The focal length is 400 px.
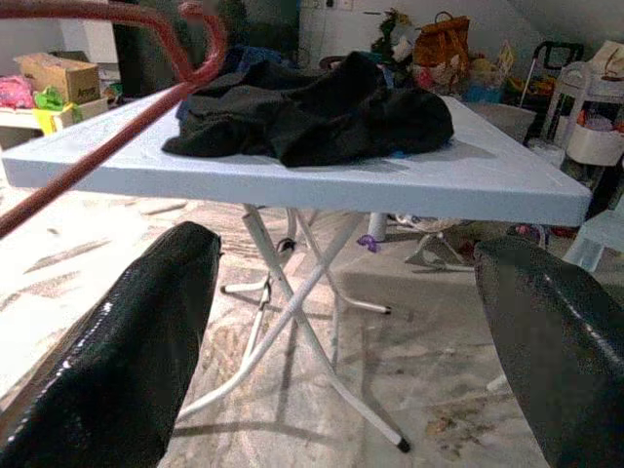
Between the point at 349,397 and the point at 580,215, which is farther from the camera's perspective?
the point at 349,397

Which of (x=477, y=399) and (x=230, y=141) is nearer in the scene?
(x=230, y=141)

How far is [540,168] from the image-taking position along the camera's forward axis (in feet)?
1.836

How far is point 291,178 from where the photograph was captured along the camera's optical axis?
483 millimetres

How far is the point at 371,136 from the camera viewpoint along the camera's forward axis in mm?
526

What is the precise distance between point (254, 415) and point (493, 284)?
3.400 ft

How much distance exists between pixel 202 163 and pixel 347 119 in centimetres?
20.2

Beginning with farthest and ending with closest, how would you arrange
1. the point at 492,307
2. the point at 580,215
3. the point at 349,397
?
1. the point at 349,397
2. the point at 580,215
3. the point at 492,307

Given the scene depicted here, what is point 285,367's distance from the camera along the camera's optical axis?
1148 millimetres

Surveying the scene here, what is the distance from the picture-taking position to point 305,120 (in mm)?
517

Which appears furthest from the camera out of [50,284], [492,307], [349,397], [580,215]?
[50,284]

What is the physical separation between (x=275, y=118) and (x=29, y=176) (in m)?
0.336

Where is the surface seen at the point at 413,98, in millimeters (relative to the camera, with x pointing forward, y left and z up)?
(531, -138, 177)

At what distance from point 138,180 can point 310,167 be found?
22.2 centimetres

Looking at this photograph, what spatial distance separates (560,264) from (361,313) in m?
1.323

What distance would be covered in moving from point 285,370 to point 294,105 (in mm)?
836

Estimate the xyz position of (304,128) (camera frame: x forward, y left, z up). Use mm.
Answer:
(507, 8, 131)

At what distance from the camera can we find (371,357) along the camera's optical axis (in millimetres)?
1199

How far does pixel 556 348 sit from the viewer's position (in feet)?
0.229

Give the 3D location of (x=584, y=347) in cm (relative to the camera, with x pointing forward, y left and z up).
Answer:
(6.3, -4.4, -1.9)

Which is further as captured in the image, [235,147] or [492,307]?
[235,147]

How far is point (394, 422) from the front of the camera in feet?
3.299

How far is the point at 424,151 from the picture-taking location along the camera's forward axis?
1.898ft
